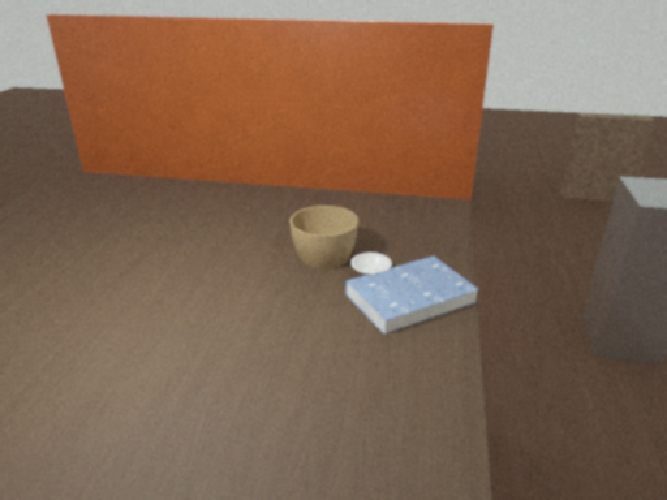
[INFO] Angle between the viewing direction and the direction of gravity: 60 deg
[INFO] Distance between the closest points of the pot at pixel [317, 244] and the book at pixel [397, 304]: 0.082 m
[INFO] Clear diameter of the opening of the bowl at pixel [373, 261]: 0.071 m
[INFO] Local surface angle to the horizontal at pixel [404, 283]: 0 deg
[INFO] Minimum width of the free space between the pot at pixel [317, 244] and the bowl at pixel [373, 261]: 0.015 m
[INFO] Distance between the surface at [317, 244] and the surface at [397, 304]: 0.214 m
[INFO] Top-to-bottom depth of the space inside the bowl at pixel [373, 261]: 0.020 m
